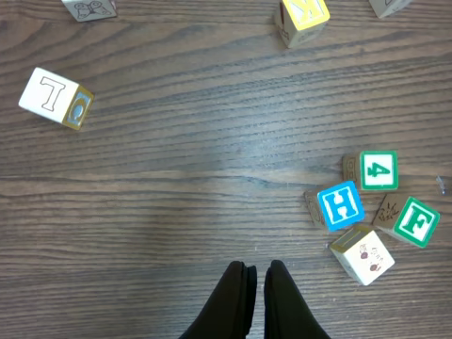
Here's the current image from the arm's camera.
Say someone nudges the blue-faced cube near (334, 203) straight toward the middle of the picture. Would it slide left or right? left
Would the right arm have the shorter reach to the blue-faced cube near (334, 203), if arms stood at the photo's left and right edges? yes
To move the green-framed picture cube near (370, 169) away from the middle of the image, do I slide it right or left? right
